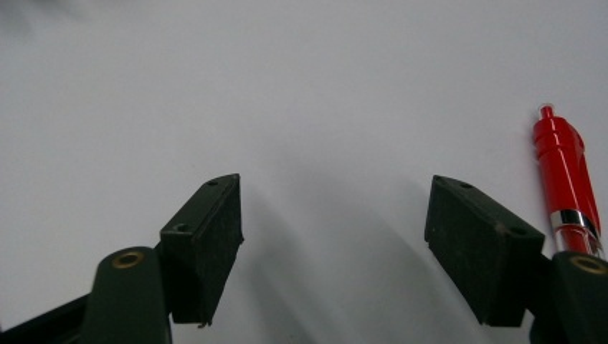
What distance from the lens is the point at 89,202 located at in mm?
127

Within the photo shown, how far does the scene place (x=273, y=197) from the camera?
0.124 meters

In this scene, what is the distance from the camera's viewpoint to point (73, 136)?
0.480 ft

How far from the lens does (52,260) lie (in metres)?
0.115

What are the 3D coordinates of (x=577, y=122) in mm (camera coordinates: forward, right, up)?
(138, 122, 22)

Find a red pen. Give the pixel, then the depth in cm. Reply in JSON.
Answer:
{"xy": [567, 179], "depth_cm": 11.3}

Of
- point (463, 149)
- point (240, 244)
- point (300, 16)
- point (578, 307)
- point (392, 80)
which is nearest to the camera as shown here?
point (578, 307)

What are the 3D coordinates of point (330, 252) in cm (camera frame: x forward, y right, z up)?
(11.1, 1.0, -2.9)

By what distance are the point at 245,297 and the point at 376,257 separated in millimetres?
47

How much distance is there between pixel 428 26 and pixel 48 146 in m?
0.206

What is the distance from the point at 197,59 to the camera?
17.1 cm

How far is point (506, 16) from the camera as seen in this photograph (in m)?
0.180

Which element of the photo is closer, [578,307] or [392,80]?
[578,307]

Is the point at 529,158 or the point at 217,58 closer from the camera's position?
the point at 529,158

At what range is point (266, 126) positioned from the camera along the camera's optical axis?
0.471ft

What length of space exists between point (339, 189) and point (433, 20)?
0.126 metres

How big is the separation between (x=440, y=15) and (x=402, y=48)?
0.040 meters

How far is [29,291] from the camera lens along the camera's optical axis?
0.109 m
